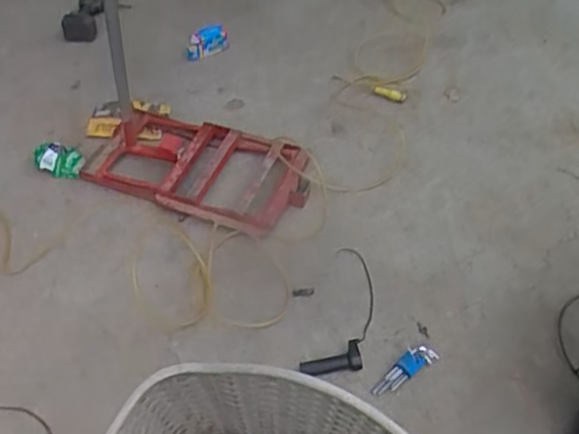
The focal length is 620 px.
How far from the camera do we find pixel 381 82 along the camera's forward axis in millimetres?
2054

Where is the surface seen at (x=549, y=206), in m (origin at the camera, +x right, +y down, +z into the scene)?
(0.717, -0.030, 1.696)

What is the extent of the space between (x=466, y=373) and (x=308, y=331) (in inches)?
14.18

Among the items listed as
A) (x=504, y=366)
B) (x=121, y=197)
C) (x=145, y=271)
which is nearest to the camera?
(x=504, y=366)

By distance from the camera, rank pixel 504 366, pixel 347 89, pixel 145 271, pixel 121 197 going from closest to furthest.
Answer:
pixel 504 366 → pixel 145 271 → pixel 121 197 → pixel 347 89

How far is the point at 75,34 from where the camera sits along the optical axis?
2238 mm

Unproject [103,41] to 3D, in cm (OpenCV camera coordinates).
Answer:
(-67.4, -63.6, 224.8)

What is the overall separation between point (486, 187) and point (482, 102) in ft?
1.232

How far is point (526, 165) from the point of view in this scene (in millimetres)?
1820

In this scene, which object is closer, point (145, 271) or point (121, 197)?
point (145, 271)

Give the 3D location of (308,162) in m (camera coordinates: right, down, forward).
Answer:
(0.055, -0.155, 1.754)

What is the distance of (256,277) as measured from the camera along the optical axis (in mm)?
1517

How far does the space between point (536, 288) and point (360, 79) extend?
0.924 metres

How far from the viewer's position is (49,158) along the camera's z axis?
5.700 feet

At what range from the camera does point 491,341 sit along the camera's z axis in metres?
1.411

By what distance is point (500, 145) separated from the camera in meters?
1.887

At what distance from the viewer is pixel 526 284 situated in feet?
4.936

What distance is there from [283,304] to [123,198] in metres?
0.565

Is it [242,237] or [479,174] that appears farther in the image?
[479,174]

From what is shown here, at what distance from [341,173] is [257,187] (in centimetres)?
24.3

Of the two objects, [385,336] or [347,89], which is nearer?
[385,336]

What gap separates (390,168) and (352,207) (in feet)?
0.669

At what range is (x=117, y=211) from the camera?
5.638ft
